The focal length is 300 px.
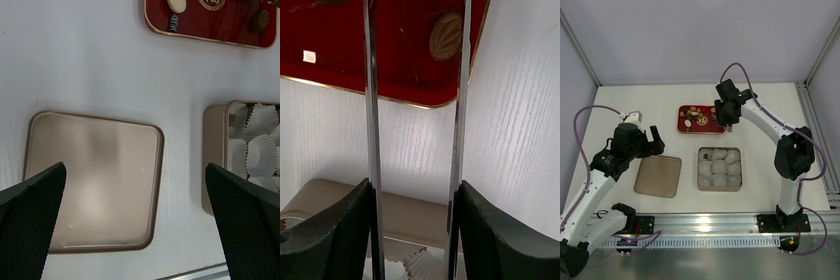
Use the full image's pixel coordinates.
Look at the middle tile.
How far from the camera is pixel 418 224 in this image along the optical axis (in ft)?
0.81

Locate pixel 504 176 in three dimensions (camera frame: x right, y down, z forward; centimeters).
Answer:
(7.5, 3.3, 26.6)

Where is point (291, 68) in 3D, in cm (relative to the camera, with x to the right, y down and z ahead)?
(-10.3, -5.7, 23.8)

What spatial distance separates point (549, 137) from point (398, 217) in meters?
0.14

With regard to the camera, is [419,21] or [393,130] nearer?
[419,21]

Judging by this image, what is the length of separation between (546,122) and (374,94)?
0.14 metres

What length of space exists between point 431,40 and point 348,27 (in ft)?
0.22

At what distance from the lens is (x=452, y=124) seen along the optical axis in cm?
25.3

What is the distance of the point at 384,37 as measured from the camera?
231 mm

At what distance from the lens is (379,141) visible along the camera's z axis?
264 mm

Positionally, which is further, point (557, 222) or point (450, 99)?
point (557, 222)

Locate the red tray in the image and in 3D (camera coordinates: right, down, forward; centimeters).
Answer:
(412, 66), at (-0.6, -5.8, 23.7)

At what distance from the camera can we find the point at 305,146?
0.891ft

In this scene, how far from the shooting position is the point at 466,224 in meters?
0.12

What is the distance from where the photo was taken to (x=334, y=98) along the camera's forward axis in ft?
0.83

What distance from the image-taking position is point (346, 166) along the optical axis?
275mm

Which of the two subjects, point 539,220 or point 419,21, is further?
point 539,220

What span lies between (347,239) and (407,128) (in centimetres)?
17.1
